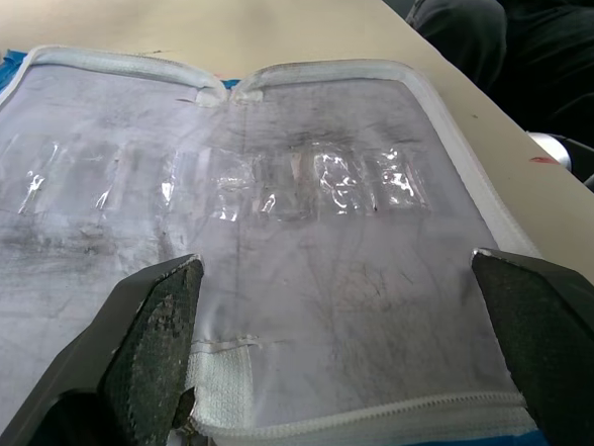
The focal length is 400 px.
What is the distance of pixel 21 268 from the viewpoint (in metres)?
0.10

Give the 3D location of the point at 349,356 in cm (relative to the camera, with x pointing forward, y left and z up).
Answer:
(8.9, -1.2, -3.0)

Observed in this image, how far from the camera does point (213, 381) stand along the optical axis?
8.3cm

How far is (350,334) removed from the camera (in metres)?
0.09

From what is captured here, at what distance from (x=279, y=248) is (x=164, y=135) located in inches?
2.61

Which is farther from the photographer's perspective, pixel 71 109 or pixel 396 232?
pixel 71 109

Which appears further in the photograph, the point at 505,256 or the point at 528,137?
the point at 528,137

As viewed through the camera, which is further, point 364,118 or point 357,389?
point 364,118

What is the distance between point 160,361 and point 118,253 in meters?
0.04

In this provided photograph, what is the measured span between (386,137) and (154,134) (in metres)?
0.08

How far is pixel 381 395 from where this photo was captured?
82 millimetres

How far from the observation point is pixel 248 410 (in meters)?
0.08

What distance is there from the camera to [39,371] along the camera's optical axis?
84 millimetres

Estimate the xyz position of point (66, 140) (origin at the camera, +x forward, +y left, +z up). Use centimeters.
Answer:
(13.3, 7.7, 2.8)

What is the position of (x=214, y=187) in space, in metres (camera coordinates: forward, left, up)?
(0.120, 0.024, 0.011)

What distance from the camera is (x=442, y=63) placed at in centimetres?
20.3

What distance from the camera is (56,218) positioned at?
4.38 inches

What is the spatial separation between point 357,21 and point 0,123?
0.20 metres

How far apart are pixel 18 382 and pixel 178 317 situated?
36 mm

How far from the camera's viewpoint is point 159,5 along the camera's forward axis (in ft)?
0.92

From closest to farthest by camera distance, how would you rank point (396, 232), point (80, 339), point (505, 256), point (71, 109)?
point (80, 339) → point (505, 256) → point (396, 232) → point (71, 109)

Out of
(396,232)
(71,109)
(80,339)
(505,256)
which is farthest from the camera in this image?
(71,109)

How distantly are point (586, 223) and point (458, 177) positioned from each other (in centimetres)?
4.0
